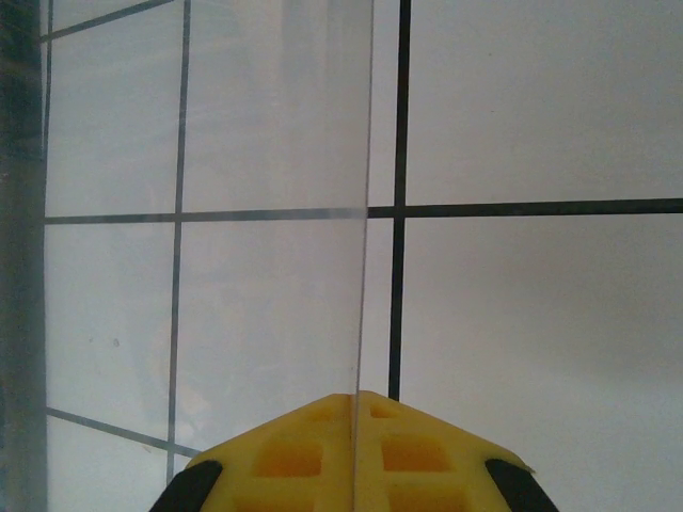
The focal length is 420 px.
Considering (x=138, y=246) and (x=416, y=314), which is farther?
(x=138, y=246)

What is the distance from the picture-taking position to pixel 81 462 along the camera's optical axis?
20.6 cm

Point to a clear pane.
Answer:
(267,213)

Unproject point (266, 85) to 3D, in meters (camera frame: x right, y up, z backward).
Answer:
(-0.029, 0.068, -0.164)

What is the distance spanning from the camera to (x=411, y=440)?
0.07m

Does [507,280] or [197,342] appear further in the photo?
[197,342]

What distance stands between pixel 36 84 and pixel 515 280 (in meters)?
0.26

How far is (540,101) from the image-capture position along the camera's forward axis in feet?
0.41

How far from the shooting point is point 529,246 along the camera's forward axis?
4.88 inches

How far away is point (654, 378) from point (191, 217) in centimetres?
16.8

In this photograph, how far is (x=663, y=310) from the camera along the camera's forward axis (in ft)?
0.36

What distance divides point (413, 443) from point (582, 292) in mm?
77

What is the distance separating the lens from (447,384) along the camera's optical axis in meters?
0.13

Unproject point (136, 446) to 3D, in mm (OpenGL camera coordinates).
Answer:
(-93, -84, -190)

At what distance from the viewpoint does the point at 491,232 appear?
0.13 m

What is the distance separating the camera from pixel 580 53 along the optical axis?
0.12 metres

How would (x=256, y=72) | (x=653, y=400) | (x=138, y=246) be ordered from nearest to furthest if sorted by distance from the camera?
(x=653, y=400) < (x=256, y=72) < (x=138, y=246)

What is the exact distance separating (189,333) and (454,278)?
112mm
